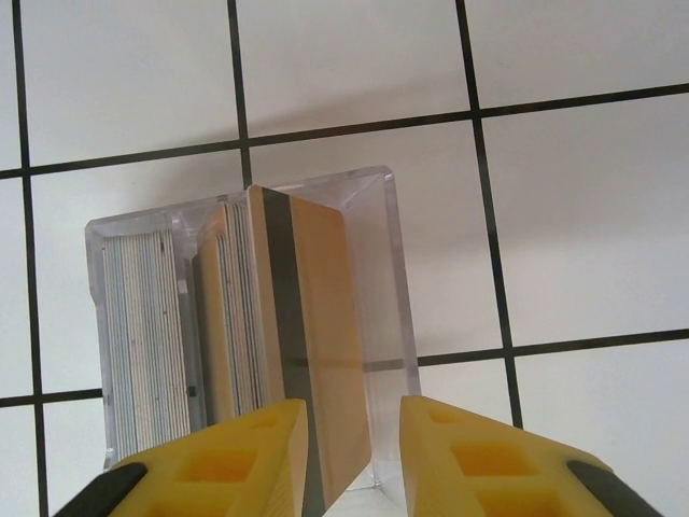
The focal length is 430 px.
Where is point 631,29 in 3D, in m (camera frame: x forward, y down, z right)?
(0.177, -0.098, 0.121)

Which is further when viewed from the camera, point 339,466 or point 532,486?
point 339,466

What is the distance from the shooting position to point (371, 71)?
182 mm

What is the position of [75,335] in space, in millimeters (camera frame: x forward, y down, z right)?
(181, 31, -115)

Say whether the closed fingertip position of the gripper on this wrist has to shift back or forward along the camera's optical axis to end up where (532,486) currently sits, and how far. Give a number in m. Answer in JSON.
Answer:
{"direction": "back", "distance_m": 0.036}

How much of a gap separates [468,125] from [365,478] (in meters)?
0.15

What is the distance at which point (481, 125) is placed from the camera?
0.18m

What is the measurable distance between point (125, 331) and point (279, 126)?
0.10m

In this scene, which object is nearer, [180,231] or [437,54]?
[180,231]

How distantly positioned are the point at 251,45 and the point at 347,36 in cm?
4.2

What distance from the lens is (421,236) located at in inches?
6.94

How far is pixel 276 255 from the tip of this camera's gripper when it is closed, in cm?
5.2

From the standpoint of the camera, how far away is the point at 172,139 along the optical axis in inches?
7.27

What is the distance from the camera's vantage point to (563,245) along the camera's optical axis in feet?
0.57

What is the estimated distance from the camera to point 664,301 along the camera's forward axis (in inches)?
6.67

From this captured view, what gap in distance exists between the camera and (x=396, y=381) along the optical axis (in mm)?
173

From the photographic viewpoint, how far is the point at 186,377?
0.13m

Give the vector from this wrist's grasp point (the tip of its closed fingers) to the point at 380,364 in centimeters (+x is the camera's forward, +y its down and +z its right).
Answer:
(8.0, 0.7, 1.3)

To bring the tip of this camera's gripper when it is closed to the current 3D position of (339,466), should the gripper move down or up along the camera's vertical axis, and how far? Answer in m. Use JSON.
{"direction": "down", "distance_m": 0.029}

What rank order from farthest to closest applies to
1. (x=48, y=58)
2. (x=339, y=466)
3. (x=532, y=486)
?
1. (x=48, y=58)
2. (x=339, y=466)
3. (x=532, y=486)

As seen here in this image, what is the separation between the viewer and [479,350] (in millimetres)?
172

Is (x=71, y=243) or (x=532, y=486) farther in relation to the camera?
(x=71, y=243)

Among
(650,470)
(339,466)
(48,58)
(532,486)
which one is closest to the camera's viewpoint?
(532,486)

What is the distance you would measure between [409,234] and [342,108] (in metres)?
0.06

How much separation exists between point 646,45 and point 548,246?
0.09m

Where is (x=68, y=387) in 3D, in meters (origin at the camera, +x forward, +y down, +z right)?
(0.180, 0.053, -0.118)

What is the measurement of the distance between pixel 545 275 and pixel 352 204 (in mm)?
84
